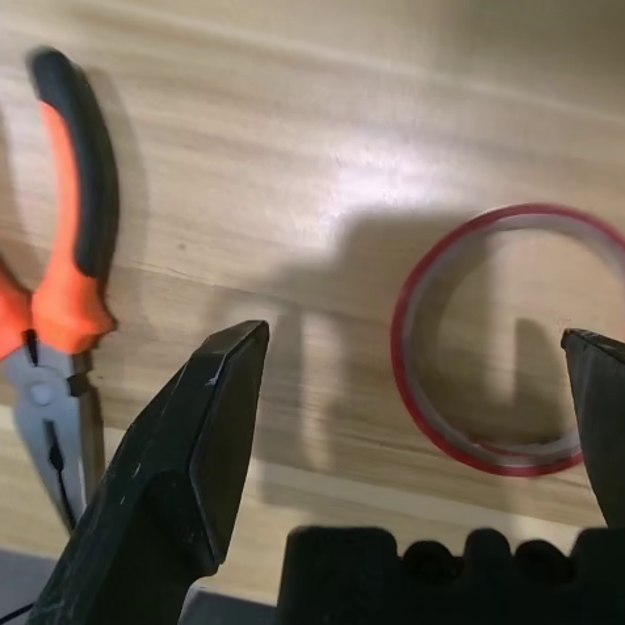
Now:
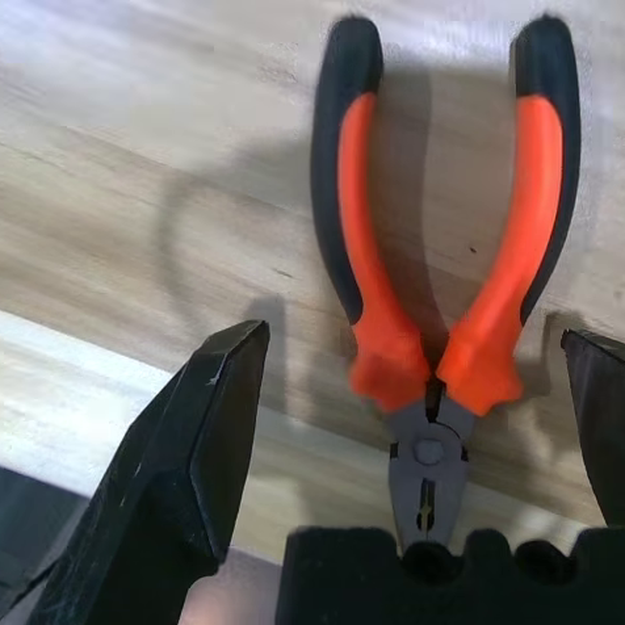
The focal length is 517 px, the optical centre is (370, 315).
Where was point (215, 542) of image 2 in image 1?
on the gripper
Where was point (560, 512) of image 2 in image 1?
hidden
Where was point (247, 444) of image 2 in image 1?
on the gripper
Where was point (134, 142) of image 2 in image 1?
out of view
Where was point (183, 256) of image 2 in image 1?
out of view
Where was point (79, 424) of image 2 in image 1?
out of view
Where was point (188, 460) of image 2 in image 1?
on the gripper
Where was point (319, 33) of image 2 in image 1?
out of view
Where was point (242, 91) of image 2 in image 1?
out of view
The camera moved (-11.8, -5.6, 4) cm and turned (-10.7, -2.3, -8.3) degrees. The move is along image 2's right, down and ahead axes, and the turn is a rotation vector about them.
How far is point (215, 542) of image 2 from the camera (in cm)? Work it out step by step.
Match in image 1: it moves with the camera, so can't triangulate
Depth ~ 8.2 cm
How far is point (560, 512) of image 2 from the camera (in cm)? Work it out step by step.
Match in image 1: hidden, so can't triangulate
Depth ~ 14.6 cm
